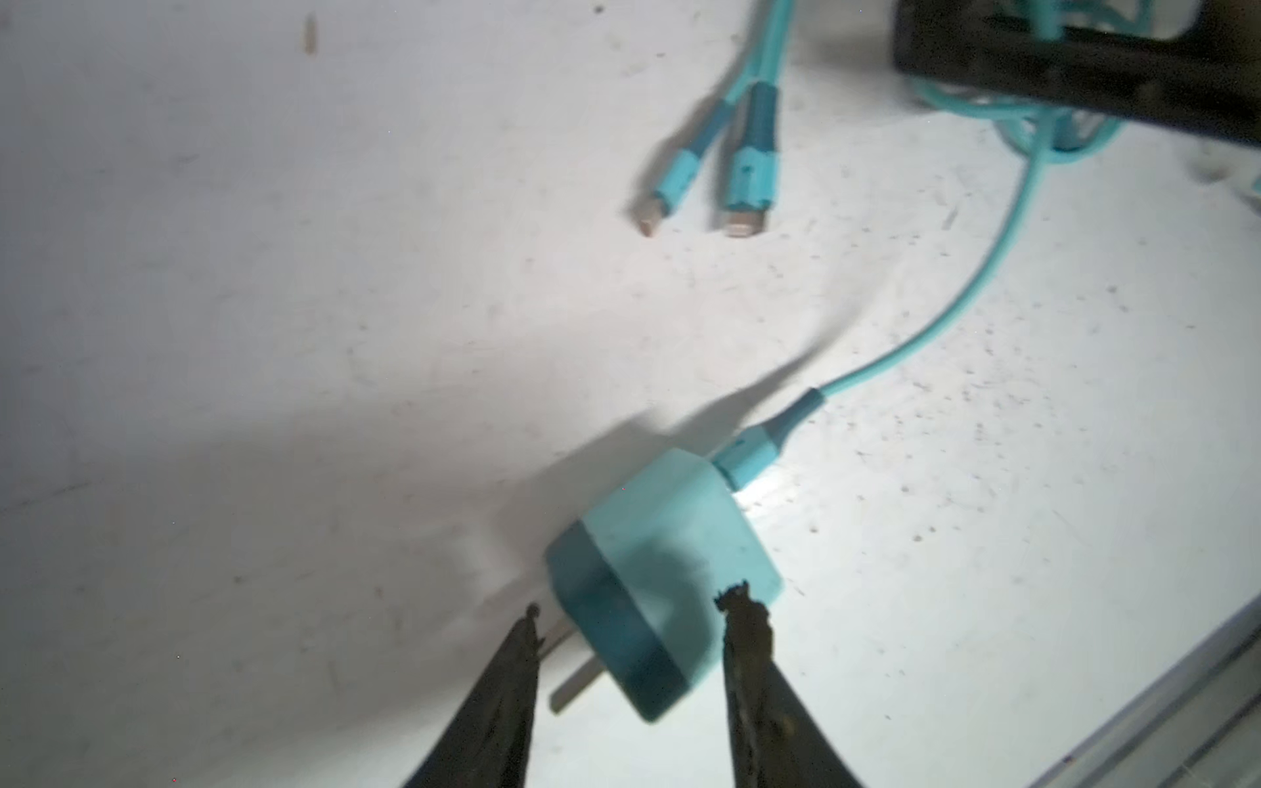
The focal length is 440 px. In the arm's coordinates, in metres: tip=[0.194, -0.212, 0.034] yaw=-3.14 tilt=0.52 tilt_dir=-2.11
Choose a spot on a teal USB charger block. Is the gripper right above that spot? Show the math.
Teal USB charger block: pixel (663, 546)
Going straight down, the gripper lands at: (624, 640)
Error right in the image ≈ 0.009 m
Error up in the image ≈ 0.018 m
Image right, in the arm's axes = (cos(yaw), sin(yaw)) = (cos(-3.14), sin(-3.14)) = (-1.000, -0.002)
Image up, in the arm's axes = (-sin(yaw), cos(yaw)) = (0.002, -1.000)
Move = error right · image right + error up · image up = 0.009 · (-1.000, -0.002) + 0.018 · (0.002, -1.000) = (-0.009, -0.018) m
New position = tip + move = (0.194, -0.212) + (-0.009, -0.018) = (0.185, -0.230) m
Length of the move = √((-0.009)² + (-0.018)²) = 0.02012 m
Lined up (within 0.02 m)? 0.02012 ≥ 0.02, so no
